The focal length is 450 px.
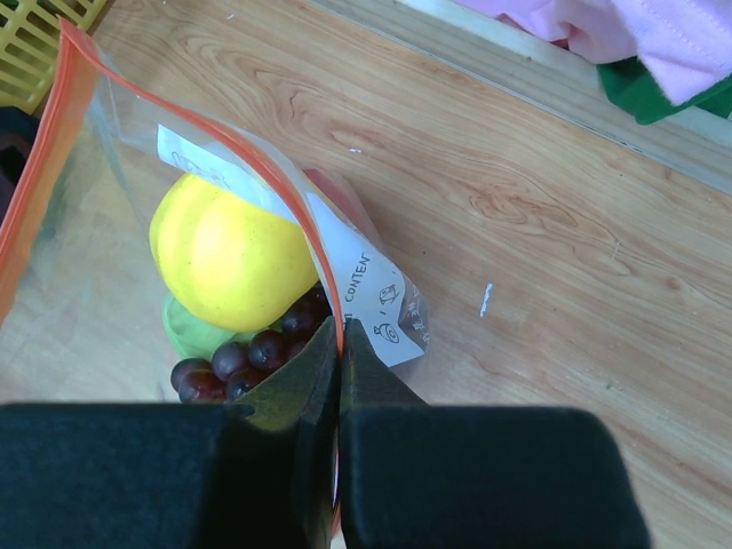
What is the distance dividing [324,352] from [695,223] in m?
0.341

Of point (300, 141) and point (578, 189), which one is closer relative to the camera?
point (578, 189)

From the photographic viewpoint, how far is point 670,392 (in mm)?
319

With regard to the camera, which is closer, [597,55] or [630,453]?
[597,55]

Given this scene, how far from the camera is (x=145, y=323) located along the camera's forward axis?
0.366m

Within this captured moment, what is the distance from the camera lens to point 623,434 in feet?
1.048

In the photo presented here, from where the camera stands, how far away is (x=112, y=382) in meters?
0.365

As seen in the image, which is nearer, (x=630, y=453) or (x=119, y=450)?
(x=119, y=450)

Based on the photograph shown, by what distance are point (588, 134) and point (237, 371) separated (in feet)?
1.009

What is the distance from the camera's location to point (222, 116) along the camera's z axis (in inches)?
14.76

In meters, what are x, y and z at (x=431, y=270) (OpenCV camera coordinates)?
(0.053, -0.001, 0.345)

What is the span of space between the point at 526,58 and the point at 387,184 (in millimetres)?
131

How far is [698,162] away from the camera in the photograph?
0.310 m

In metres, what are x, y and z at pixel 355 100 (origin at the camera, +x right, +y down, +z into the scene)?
(-0.006, -0.140, 0.363)

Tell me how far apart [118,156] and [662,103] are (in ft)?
1.314

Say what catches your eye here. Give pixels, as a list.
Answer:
- zipper [44,149]
- white printed label [366,286]

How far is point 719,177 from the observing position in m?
0.312

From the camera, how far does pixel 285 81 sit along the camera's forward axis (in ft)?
1.218
